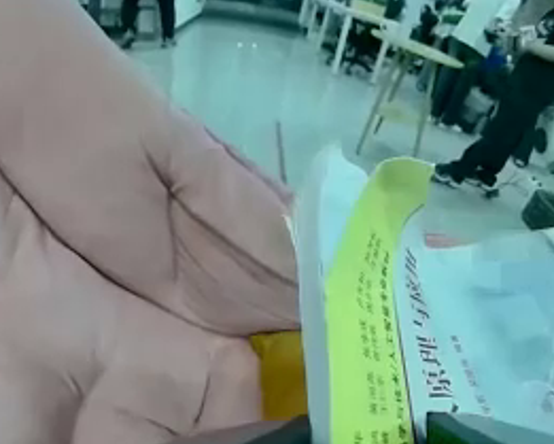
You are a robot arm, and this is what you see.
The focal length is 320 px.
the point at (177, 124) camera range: 0.36 m
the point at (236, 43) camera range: 4.06 m
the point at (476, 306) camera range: 0.12 m
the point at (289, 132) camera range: 2.11 m
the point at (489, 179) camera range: 1.84 m
